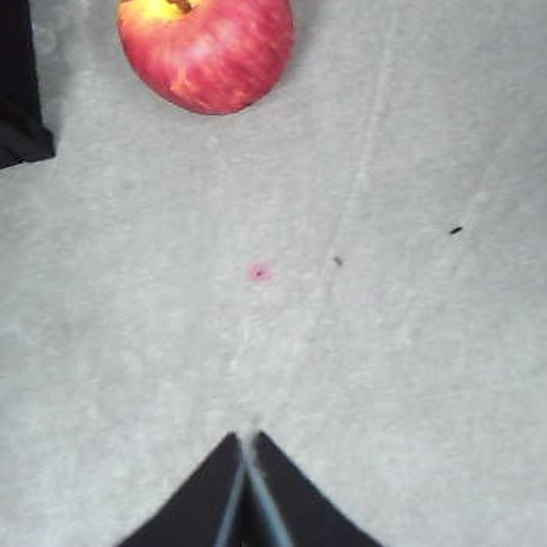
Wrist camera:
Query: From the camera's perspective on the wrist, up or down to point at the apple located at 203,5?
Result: up
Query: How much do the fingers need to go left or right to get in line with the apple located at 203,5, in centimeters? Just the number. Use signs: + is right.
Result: -1.8
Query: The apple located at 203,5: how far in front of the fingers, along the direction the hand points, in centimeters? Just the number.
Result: 18.9
